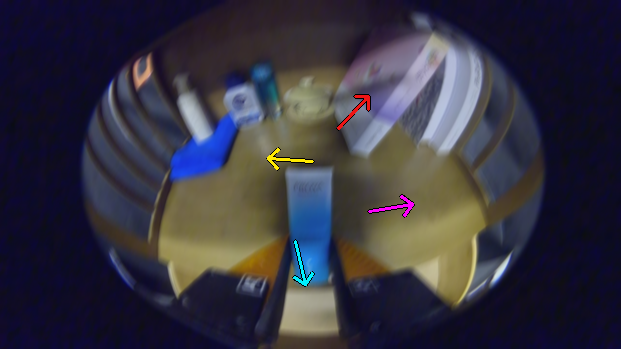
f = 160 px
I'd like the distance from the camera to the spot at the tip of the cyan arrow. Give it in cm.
11.9
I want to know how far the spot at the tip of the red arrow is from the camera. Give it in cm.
16.0
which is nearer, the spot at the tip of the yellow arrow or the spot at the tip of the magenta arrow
spot at the tip of the magenta arrow
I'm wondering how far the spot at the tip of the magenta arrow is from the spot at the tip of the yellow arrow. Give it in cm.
20.6
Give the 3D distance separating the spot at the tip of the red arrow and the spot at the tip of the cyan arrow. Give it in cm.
25.0
